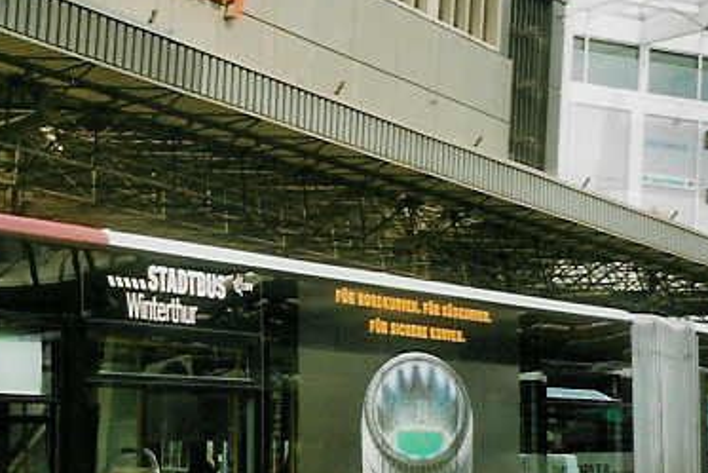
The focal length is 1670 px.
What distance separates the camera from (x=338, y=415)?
1084 cm

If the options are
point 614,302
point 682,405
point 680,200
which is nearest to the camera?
point 682,405

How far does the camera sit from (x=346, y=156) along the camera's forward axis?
801 inches

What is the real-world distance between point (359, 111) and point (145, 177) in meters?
3.22

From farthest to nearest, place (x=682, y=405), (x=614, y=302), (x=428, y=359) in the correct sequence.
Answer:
(x=614, y=302), (x=682, y=405), (x=428, y=359)

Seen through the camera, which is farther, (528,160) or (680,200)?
(680,200)

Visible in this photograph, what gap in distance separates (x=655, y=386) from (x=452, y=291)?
4242 millimetres

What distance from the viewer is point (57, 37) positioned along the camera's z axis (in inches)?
587

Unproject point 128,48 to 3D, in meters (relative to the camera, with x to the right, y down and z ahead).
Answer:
(-2.14, -1.78, 15.85)

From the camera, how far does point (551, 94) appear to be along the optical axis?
41.3m

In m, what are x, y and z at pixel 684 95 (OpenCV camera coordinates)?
(10.59, -4.48, 55.68)

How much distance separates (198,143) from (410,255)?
9.96m

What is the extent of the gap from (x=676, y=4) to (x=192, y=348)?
45.3 meters

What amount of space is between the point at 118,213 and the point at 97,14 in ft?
28.5

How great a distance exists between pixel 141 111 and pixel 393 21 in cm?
1671

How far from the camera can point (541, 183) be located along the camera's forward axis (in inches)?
981

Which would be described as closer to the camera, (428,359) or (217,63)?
(428,359)

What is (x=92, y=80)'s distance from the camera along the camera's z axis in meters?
16.4

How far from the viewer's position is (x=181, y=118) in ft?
59.5

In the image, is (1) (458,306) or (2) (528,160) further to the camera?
(2) (528,160)

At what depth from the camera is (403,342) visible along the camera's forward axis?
38.5 feet

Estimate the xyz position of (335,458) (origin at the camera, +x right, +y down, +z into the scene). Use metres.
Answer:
(-0.12, 1.43, 10.73)

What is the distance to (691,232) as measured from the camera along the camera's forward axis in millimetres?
29267
